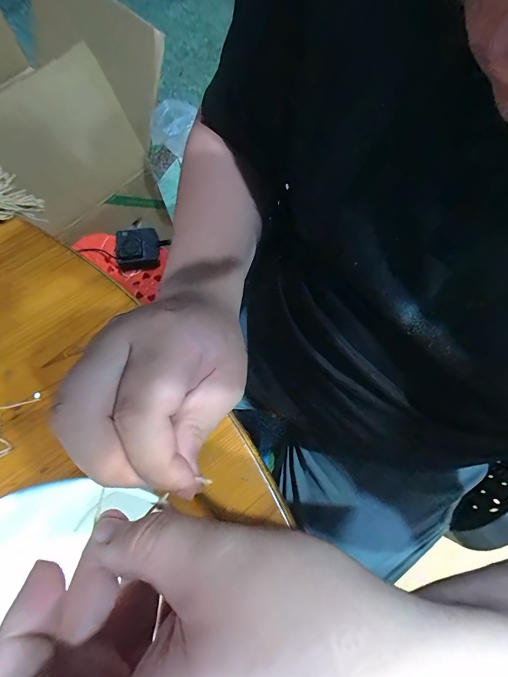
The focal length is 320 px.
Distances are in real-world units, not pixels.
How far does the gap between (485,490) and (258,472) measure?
32.1 cm

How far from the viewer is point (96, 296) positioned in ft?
1.082

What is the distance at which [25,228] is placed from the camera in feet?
1.158

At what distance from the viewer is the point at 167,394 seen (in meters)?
0.138

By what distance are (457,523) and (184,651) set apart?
436 mm

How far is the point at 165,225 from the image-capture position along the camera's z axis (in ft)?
2.940

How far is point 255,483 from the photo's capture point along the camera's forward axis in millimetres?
280

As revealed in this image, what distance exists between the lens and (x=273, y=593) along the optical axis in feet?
0.308

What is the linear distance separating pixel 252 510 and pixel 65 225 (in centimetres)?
68.7

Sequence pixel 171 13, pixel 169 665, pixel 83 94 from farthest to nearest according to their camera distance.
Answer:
pixel 171 13
pixel 83 94
pixel 169 665

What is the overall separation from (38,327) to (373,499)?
0.423 meters

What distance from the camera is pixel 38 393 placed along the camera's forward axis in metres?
0.299

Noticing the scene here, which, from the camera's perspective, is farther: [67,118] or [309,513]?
[67,118]

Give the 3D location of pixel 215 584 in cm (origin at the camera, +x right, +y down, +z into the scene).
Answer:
(-1.2, 7.4, 9.8)

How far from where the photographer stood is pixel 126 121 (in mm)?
841

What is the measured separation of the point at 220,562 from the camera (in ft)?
0.336

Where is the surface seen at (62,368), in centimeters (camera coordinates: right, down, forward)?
(-18.3, 2.9, 30.9)

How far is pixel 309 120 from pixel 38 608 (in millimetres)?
371

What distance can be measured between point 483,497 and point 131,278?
2.175ft

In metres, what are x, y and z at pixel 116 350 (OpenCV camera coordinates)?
(-0.062, 0.005, 0.146)

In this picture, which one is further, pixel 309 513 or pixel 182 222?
pixel 309 513

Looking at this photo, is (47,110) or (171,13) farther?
(171,13)

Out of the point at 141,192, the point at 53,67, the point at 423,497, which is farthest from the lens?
the point at 141,192
